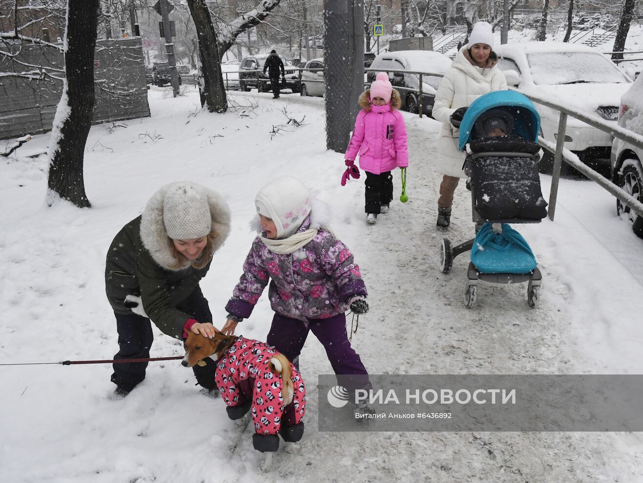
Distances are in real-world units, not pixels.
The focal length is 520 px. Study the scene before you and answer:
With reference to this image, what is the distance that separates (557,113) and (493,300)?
4.36 m

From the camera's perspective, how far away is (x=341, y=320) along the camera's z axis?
2.87 meters

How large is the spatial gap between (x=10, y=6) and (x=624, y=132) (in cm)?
1140

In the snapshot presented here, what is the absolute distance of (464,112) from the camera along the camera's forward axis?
4.31 meters

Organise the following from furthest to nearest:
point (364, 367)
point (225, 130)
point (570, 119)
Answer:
point (225, 130), point (570, 119), point (364, 367)

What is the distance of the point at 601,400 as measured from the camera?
2.99 m

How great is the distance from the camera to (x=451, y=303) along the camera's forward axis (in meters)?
4.12

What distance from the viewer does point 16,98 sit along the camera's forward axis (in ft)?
48.8

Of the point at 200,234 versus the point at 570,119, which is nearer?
the point at 200,234

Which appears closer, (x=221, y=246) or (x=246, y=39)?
(x=221, y=246)

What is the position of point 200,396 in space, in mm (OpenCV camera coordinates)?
(-751, 966, 3259)

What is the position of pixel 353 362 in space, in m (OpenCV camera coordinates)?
(0.18, 0.66, 2.88)

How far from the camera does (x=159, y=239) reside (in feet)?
8.39

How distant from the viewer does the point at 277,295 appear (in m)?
2.87

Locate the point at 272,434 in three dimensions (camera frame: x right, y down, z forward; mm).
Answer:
(-232, 914, 2483)

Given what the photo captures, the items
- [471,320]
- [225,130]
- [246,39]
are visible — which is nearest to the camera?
[471,320]

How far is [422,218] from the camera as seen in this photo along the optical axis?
5792 mm

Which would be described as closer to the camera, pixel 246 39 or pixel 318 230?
pixel 318 230

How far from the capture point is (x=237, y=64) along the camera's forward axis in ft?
117

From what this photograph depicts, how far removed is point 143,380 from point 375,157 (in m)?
3.24

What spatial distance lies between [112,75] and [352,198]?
13.3m

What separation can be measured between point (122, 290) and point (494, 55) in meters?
3.72

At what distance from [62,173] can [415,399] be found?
242 inches
